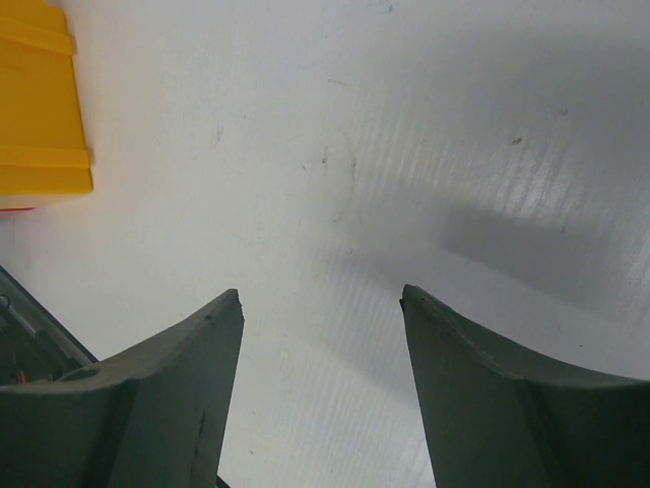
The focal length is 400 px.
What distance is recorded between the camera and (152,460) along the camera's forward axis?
2.85 inches

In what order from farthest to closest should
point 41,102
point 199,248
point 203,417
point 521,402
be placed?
point 41,102 → point 199,248 → point 203,417 → point 521,402

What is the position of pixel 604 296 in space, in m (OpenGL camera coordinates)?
(0.105, -0.019, -0.147)

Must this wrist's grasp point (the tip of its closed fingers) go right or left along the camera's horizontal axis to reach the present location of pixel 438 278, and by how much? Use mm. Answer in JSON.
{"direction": "right", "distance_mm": 53}

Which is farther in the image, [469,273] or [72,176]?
[72,176]

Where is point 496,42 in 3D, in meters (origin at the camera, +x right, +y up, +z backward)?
(0.068, 0.081, -0.155)

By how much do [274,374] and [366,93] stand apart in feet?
0.543

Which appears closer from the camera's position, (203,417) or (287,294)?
(203,417)

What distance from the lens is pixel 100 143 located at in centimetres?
31.1

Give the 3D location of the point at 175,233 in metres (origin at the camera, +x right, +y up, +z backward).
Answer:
(-0.103, 0.009, -0.273)

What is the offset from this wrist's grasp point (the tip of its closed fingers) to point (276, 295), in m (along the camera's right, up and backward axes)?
(-0.026, -0.011, -0.080)

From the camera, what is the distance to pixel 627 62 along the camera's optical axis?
0.135m

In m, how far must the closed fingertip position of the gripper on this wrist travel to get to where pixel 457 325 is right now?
0.060

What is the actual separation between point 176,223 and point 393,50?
17.8cm

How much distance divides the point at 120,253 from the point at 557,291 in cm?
30.0

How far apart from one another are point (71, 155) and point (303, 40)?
0.728 ft

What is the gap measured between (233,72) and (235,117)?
0.082 ft

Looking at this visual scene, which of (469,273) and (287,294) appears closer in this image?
(469,273)

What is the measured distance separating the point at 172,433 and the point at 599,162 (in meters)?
0.161

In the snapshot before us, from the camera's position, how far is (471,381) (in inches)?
3.18

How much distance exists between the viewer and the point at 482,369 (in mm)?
75

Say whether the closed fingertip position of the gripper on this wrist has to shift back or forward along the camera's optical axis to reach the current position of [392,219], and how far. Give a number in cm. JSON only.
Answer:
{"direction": "forward", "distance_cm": 3.8}

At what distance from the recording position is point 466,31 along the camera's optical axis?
6.31 inches

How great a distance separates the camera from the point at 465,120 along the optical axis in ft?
0.541

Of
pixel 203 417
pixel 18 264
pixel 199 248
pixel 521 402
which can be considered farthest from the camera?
pixel 18 264

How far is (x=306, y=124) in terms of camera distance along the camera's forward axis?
0.675 feet

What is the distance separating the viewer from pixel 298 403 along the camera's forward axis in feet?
0.757
